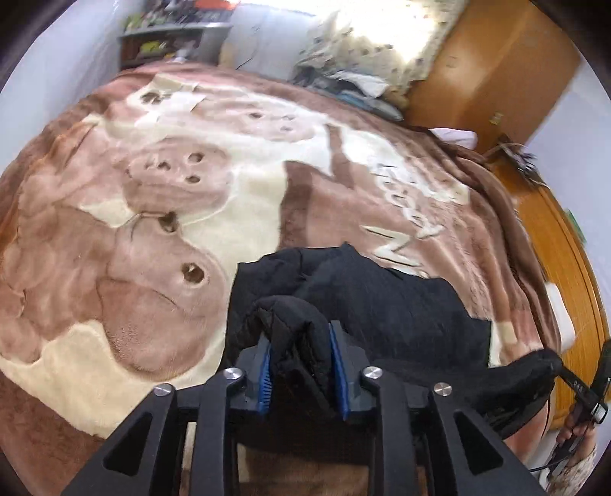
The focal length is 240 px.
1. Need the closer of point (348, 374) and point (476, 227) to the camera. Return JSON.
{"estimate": "point (348, 374)"}
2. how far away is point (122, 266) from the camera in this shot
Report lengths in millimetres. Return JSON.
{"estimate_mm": 287}
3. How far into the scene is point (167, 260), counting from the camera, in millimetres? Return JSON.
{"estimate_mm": 324}
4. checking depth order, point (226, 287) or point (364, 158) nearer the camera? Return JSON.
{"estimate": "point (226, 287)"}
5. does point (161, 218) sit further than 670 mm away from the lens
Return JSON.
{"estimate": false}
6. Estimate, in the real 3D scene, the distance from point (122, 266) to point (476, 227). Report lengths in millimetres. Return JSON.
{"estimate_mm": 949}
